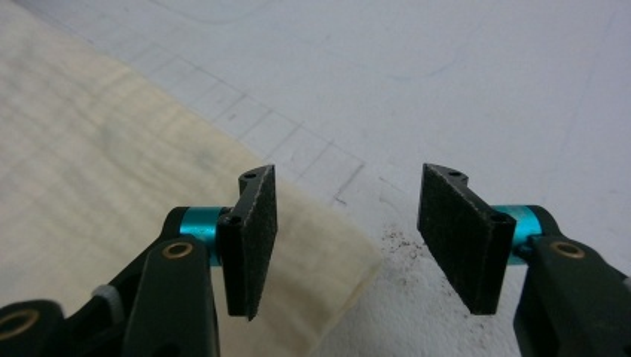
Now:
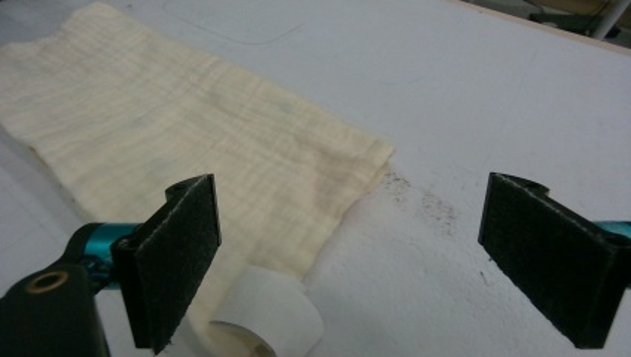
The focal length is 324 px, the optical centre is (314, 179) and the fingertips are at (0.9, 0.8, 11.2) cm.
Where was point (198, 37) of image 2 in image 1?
[144, 16]
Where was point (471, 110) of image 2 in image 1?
[518, 118]
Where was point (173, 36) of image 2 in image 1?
[110, 15]
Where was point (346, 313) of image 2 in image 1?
out of view
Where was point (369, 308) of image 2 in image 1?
out of view
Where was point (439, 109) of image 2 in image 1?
[472, 117]
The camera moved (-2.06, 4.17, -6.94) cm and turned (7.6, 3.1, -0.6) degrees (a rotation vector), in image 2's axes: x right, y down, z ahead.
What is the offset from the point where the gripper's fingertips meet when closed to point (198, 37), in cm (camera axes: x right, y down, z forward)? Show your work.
Same point in image 1: (144, 16)
Lens distortion: small
Corrected for the turn = (144, 16) rotated by (-7.6, -3.1, 0.6) degrees = (133, 61)
Shift in x = 133 - 198 = -65 px
Pixels from centre = 133 - 314 = -181 px
Depth = (focal length * move right - pixels from centre * move ahead) / shift = (324 * (-2.06) - (-181) * (-6.94)) / (-65) = (-667.44 - 1256.14) / (-65) = -1923.58 / (-65) = 29.6 cm
Right of the camera = (x - centre x) * depth / focal length = (198 - 314) * 29.6 / 324 = -10.6 cm
Down from the camera = (y - centre y) * depth / focal length = (37 - 179) * 29.6 / 324 = -13.0 cm
Offset = (right, down, depth) - fingertips = (-10.6, -13.0, 29.6) - (0.9, 0.8, 11.2) = (-11.5, -13.8, 18.4) cm
Between the fingers? no
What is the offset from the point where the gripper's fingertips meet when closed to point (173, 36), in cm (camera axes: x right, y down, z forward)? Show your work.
Same point in image 1: (110, 15)
Lens distortion: small
Corrected for the turn = (110, 15) rotated by (-7.6, -3.1, 0.6) degrees = (99, 59)
Shift in x = 99 - 173 = -74 px
Pixels from centre = 99 - 314 = -215 px
Depth = (focal length * move right - pixels from centre * move ahead) / shift = (324 * (-2.06) - (-215) * (-6.94)) / (-74) = (-667.44 - 1492.1) / (-74) = -2159.54 / (-74) = 29.2 cm
Right of the camera = (x - centre x) * depth / focal length = (173 - 314) * 29.2 / 324 = -12.7 cm
Down from the camera = (y - centre y) * depth / focal length = (36 - 179) * 29.2 / 324 = -12.9 cm
Offset = (right, down, depth) - fingertips = (-12.7, -12.9, 29.2) - (0.9, 0.8, 11.2) = (-13.6, -13.7, 18.0) cm
Between the fingers? no
